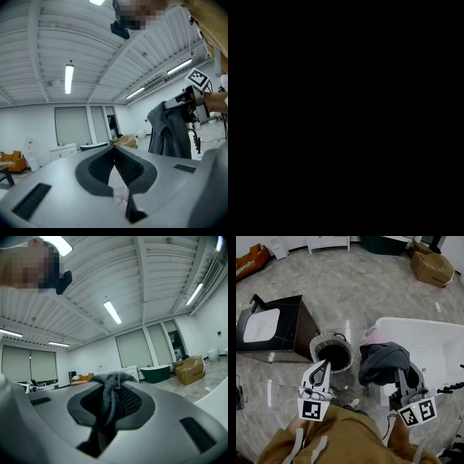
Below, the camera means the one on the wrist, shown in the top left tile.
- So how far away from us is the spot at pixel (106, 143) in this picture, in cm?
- It's 283.7 cm away.
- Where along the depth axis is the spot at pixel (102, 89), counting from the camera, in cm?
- Depth: 288.2 cm.
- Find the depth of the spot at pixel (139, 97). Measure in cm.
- I'd estimate 411.1 cm.
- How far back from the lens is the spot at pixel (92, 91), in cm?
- 269.3 cm or so.
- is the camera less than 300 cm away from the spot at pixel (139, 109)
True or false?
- false
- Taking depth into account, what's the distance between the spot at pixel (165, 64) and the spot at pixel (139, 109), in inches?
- ~125.8 in
